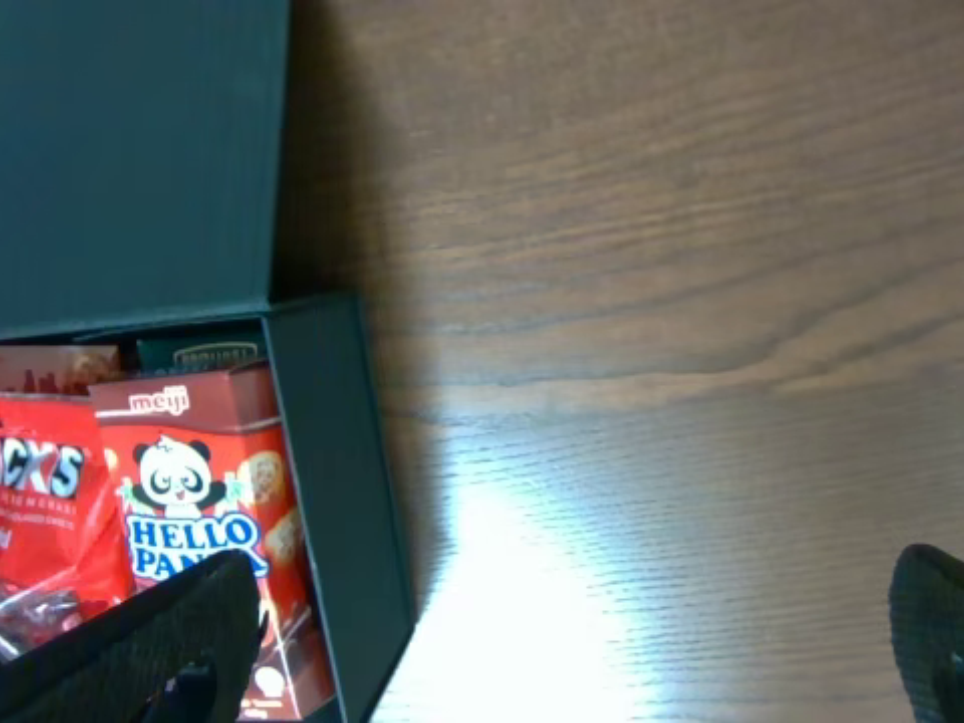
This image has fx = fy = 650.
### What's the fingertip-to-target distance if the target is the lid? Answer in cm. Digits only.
28.3

